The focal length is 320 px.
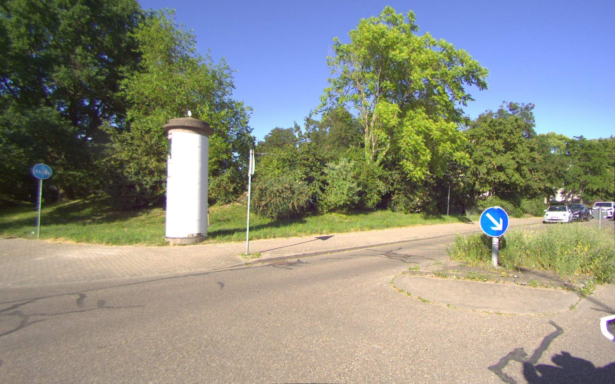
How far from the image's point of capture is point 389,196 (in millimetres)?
23850

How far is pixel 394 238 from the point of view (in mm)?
12692

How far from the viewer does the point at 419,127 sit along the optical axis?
56.1 feet

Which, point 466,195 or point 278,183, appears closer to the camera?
point 278,183

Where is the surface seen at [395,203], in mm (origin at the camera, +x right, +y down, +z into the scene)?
(6358, 647, 23554)

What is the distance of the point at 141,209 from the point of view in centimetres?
1941

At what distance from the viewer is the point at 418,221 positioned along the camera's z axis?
20.0 meters

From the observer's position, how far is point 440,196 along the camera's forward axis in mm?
26432

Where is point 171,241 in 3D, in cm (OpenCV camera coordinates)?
(-458, 151, 1045)

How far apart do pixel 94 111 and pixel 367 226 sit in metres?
23.5

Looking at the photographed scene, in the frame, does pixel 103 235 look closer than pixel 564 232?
No

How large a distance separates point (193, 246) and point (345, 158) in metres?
11.9

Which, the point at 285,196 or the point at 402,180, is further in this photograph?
the point at 402,180

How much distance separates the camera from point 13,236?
13.0 metres

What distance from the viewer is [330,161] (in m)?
22.6

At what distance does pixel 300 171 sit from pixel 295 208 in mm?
3087

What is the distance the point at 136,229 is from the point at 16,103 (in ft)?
53.9

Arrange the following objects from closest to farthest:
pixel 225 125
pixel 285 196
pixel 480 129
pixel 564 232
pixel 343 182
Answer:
pixel 564 232, pixel 285 196, pixel 343 182, pixel 225 125, pixel 480 129

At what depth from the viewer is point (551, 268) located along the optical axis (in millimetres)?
6299

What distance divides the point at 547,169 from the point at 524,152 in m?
9.08

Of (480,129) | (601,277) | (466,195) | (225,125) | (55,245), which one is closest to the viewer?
(601,277)

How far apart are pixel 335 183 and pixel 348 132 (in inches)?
1109

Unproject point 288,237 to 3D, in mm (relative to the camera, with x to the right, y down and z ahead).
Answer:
(-810, 1570, 11852)
